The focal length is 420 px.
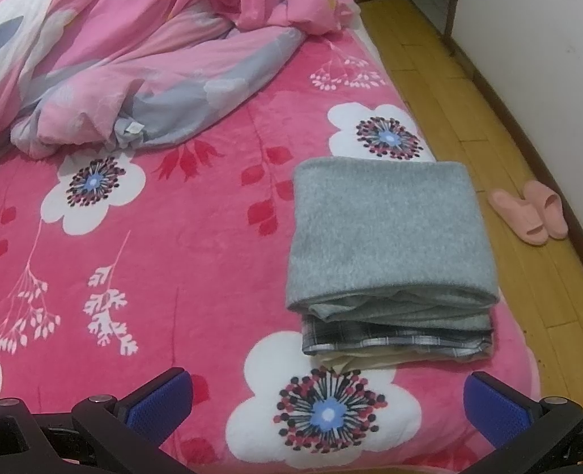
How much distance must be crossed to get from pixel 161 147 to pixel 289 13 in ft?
1.519

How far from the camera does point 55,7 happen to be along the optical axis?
2.300 ft

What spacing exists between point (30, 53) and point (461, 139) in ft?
4.582

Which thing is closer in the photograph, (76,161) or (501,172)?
(76,161)

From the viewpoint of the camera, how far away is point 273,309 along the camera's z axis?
57.1cm

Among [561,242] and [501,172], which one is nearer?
[561,242]

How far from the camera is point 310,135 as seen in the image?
77.9 centimetres

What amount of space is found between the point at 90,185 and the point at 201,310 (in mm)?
391

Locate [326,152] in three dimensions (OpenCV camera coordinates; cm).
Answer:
(6.0, -15.1, 74.5)

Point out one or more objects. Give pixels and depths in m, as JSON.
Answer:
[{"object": "bed", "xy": [100, 310], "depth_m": 0.603}, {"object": "pink quilt", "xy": [128, 32], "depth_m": 0.821}]

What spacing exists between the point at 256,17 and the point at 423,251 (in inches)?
30.41

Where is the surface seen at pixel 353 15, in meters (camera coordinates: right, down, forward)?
(0.160, -0.635, 1.078)

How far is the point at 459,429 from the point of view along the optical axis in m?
0.476

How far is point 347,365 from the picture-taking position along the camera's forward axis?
1.657ft

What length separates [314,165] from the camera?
528mm

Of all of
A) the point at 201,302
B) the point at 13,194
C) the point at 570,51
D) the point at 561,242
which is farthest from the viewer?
the point at 561,242

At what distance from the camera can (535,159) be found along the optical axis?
1.326m

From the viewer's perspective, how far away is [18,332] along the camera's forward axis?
0.592 m
